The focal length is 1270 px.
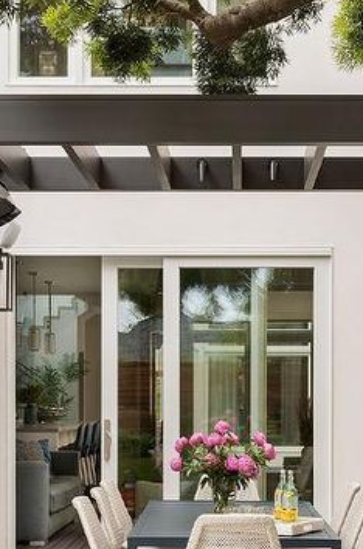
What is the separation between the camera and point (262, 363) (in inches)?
353

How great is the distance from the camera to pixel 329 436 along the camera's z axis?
345 inches

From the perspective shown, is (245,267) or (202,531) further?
(245,267)

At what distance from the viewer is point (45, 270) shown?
959 cm

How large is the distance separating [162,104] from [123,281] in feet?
11.2

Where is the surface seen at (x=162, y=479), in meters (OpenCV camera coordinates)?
(-0.14, 1.45, 8.94)

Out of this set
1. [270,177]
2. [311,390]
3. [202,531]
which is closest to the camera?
[202,531]

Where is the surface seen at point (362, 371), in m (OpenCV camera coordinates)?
(1.25, 0.67, 8.74)

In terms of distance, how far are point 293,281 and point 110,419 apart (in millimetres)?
1620

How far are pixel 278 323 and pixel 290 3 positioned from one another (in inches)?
180

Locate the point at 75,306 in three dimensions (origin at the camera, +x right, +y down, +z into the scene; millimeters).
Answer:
(-804, 242, 9672)

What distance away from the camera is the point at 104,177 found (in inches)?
291

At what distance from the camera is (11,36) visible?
9.05 meters

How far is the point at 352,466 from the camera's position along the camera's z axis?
8.73m

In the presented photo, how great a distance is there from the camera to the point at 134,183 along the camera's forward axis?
745cm

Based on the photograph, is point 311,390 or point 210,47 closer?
point 210,47

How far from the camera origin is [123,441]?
9.02m

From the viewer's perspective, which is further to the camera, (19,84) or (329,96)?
(19,84)

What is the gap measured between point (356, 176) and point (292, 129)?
1.66 meters

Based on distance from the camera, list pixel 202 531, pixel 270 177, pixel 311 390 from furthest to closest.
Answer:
pixel 311 390
pixel 270 177
pixel 202 531

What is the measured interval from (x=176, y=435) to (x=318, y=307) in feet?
4.41

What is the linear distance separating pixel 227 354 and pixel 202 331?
0.24 m

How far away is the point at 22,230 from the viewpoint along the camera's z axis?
29.4ft
